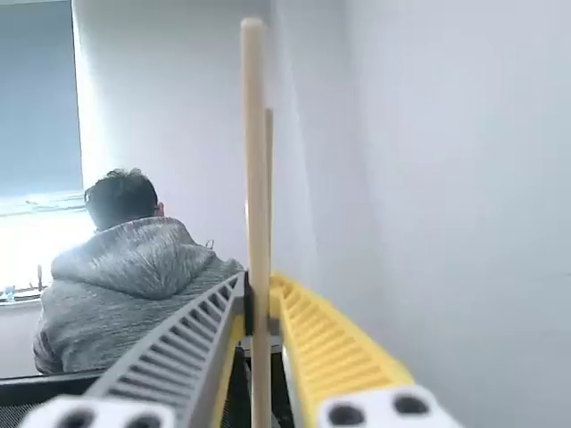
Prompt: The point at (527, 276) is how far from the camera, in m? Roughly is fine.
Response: 0.82 m

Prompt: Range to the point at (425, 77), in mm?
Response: 1047 mm

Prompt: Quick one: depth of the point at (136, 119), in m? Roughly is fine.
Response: 1.81 m

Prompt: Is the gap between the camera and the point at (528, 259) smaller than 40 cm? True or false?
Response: false

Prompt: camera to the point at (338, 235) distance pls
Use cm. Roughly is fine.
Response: 151 cm

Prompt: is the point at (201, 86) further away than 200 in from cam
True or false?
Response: false

